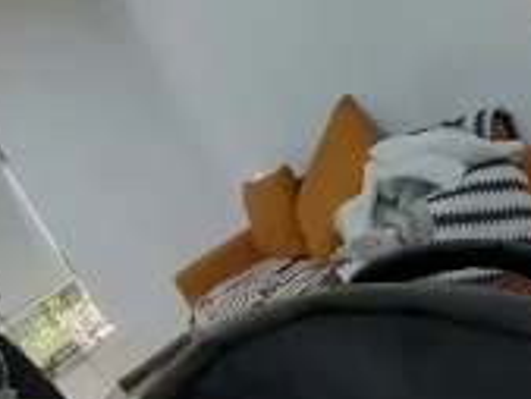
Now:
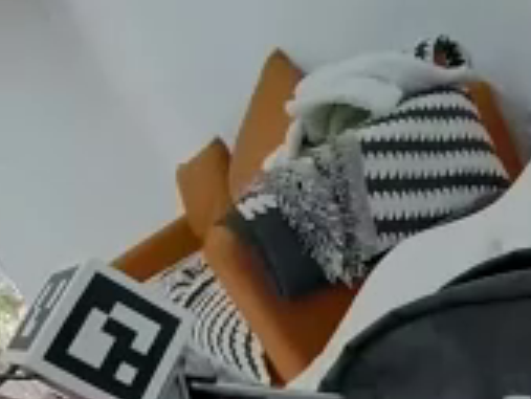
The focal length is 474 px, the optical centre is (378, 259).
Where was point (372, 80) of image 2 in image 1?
[441, 156]
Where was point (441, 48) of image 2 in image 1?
[498, 119]
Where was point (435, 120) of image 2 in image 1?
[493, 193]
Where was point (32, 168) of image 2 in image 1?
[101, 175]
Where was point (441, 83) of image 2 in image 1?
[498, 156]
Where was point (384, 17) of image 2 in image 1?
[440, 77]
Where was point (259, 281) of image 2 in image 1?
hidden
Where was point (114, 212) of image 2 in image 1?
[176, 218]
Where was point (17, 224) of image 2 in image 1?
[85, 228]
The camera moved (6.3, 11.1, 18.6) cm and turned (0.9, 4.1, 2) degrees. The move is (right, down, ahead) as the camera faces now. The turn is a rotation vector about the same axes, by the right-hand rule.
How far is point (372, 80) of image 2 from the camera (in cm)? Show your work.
Match in image 1: (441, 156)
Lens distortion: too large to triangulate
Depth ≈ 79.9 cm
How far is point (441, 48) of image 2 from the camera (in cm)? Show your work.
Match in image 1: (498, 119)
Lens distortion: too large to triangulate
Depth ≈ 93.5 cm
